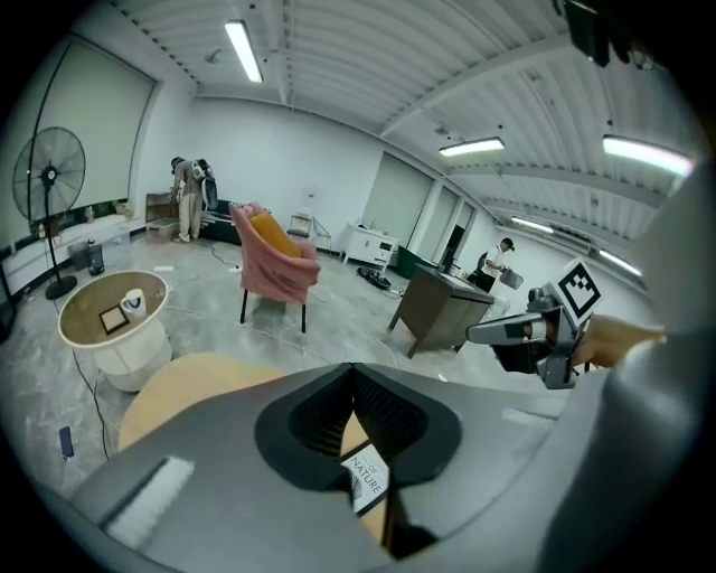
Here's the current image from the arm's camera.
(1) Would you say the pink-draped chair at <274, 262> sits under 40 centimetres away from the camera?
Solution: no
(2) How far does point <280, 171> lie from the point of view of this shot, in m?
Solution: about 2.765 metres
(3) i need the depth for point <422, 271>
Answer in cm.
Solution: about 144.8 centimetres
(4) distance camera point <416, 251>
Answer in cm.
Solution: about 442.9 centimetres
